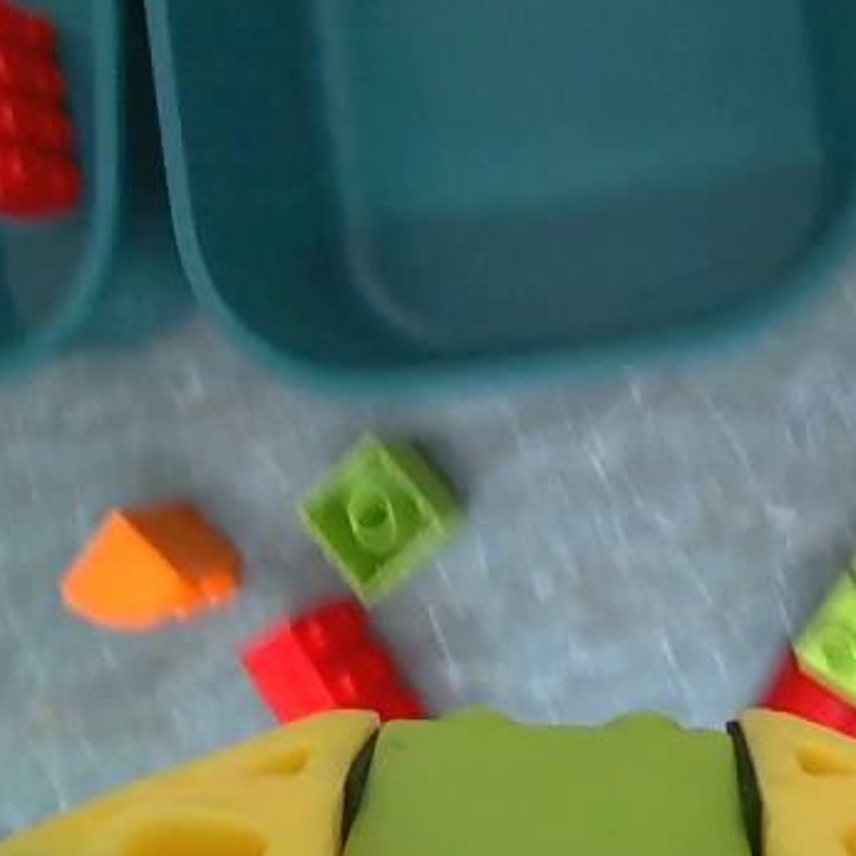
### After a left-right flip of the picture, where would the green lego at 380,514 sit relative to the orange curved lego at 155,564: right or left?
Left

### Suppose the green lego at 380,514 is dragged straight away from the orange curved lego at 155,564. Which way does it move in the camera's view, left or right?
Right

